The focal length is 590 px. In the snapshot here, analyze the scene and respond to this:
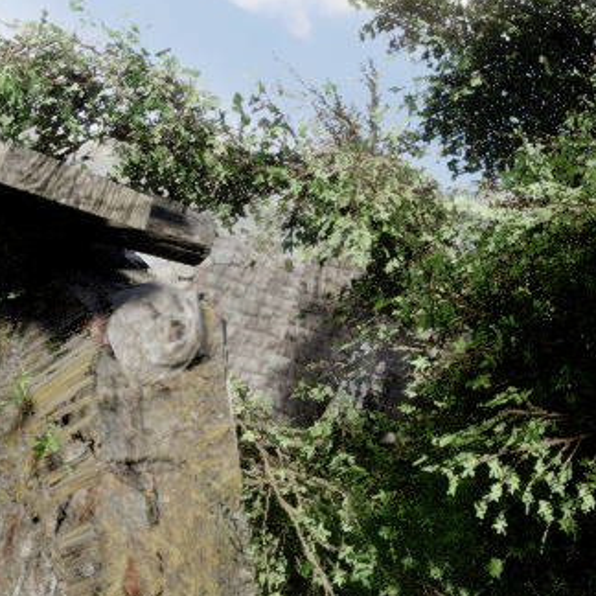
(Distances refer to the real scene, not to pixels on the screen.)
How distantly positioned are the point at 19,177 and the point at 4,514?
66.2 inches

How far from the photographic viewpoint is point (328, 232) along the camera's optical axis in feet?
20.9

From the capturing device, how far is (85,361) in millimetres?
2904

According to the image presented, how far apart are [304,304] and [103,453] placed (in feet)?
41.2

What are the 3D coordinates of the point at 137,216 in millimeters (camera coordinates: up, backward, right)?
(363, -2629, -672)

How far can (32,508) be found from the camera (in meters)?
2.83

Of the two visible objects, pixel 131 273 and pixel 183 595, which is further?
pixel 131 273

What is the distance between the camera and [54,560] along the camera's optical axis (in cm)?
261

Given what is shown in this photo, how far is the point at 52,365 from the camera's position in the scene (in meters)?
3.09

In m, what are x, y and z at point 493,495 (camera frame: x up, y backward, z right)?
(-0.73, -2.17, 0.74)

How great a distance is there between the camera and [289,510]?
11.6 ft

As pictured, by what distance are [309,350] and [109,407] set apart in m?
11.8

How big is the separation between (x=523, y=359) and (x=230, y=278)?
1813 cm

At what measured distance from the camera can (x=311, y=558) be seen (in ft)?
11.2

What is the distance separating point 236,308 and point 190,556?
18.3 m

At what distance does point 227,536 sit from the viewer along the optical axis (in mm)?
2708

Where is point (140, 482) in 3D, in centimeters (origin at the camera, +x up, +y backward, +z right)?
(-78, -270, -65)

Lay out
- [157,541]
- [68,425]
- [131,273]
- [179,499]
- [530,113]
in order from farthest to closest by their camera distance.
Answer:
[530,113]
[131,273]
[68,425]
[179,499]
[157,541]

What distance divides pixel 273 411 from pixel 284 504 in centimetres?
1143

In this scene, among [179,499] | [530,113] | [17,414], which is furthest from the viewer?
[530,113]

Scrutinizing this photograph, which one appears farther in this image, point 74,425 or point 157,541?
point 74,425

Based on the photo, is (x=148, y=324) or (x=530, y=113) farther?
(x=530, y=113)

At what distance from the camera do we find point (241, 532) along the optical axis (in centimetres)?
275
